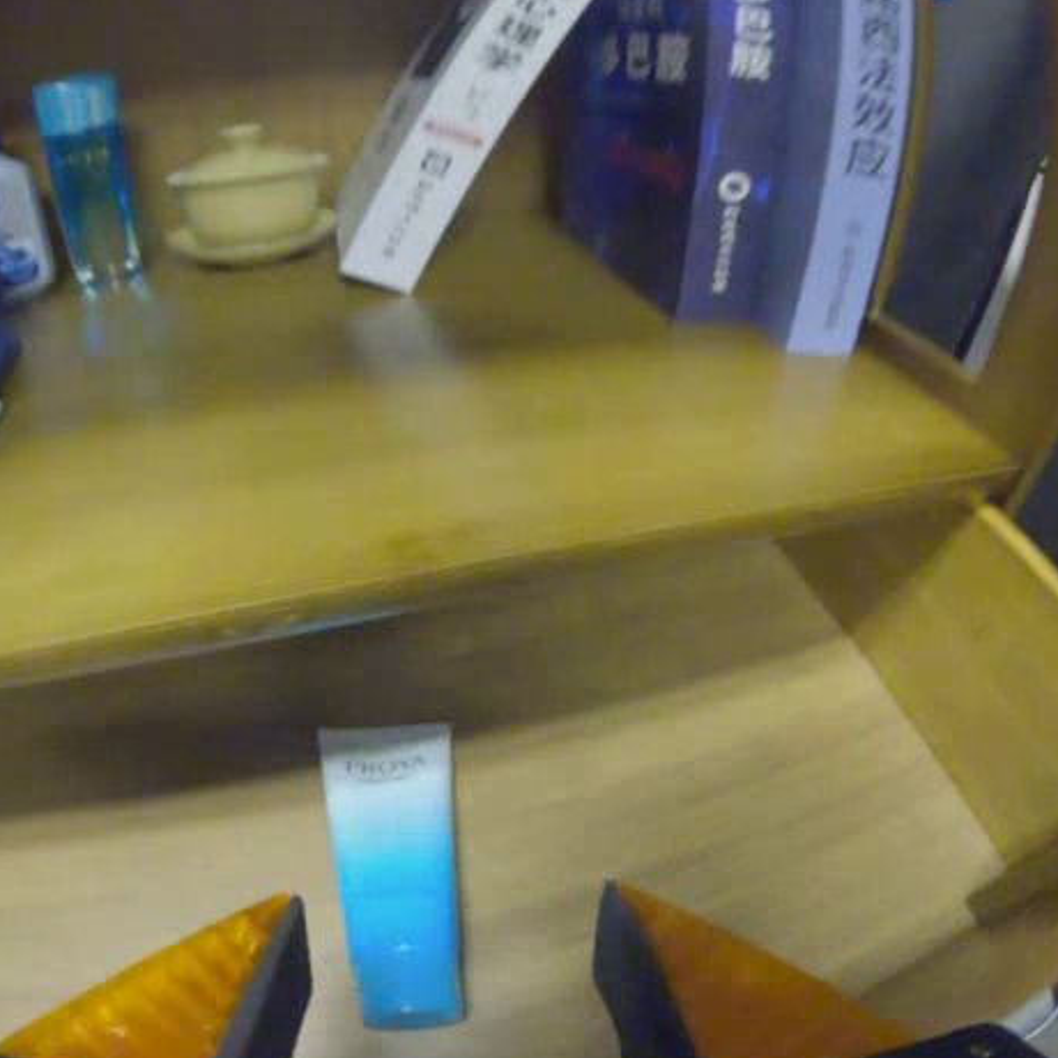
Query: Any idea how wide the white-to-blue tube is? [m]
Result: Roughly 0.036 m.
